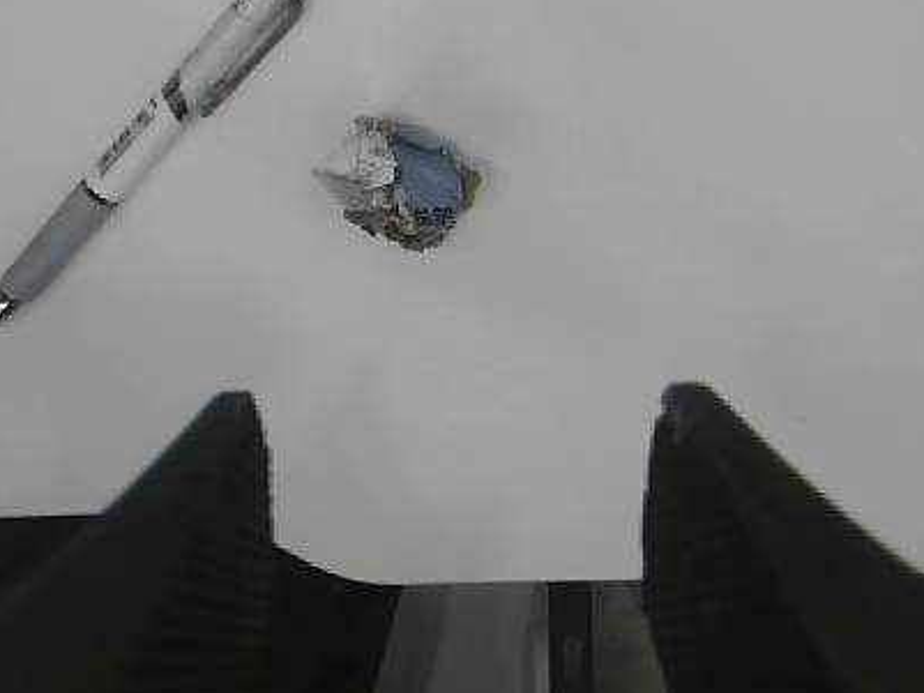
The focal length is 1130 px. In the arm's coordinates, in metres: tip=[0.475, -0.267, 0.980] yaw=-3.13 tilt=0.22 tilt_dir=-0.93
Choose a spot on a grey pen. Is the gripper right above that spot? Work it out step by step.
Grey pen: at (259, 19)
Spot straight below the gripper: (526, 103)
Error right in the image: about -0.071 m
Error up in the image: about 0.023 m
Image right, in the arm's axes = (cos(yaw), sin(yaw)) = (cos(-3.13), sin(-3.13)) = (-1.000, -0.012)
Image up, in the arm's axes = (-sin(yaw), cos(yaw)) = (0.012, -1.000)
Move = error right * image right + error up * image up = -0.071 * (-1.000, -0.012) + 0.023 * (0.012, -1.000) = (0.071, -0.022) m
Target = tip + move = (0.475, -0.267) + (0.071, -0.022) = (0.546, -0.289) m
Length of the move = sqrt(0.071^2 + (-0.022)^2) = 0.074 m
Lined up (within 0.02 m)? 0.074 >= 0.02, so no
